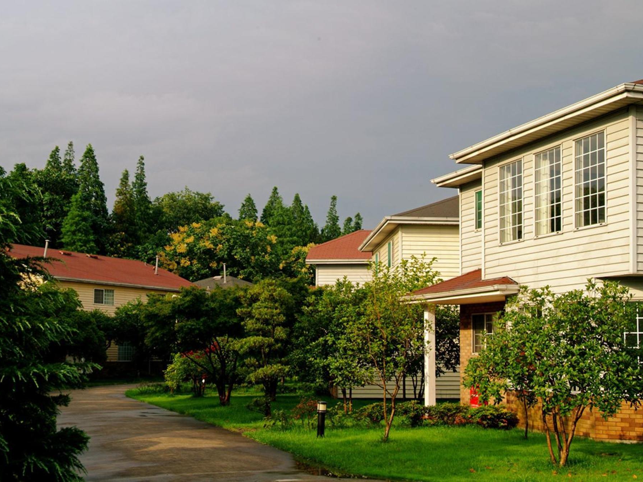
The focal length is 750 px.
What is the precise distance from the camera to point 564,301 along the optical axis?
12.6 meters

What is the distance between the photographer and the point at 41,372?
831 centimetres

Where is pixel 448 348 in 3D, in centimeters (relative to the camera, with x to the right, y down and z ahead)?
(400, 341, 2363)

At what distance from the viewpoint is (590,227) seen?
1597 centimetres

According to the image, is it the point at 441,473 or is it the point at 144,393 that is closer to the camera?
the point at 441,473

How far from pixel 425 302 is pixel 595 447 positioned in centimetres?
631

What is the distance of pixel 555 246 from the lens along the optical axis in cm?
1709

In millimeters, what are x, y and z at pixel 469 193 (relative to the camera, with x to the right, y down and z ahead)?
(4497, -1433, 22727)

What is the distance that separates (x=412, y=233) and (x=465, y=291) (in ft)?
28.7

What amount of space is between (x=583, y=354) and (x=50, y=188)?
63.7 meters

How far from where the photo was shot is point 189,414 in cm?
2509

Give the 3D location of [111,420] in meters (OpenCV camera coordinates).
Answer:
(-6.31, 5.40, 22.62)

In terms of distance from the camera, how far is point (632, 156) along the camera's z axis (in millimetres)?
15080

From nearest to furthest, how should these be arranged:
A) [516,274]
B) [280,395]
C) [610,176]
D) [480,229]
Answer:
[610,176] < [516,274] < [480,229] < [280,395]

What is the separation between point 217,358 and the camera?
2995 cm

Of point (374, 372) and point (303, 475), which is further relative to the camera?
point (374, 372)

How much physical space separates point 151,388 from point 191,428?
17.2m

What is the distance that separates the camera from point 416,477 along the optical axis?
12.3 m

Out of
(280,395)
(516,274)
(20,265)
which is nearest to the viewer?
(20,265)

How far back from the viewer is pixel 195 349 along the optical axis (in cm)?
2584

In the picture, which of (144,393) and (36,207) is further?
(144,393)

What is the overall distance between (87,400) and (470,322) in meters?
17.9

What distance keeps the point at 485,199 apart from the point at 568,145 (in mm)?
3634
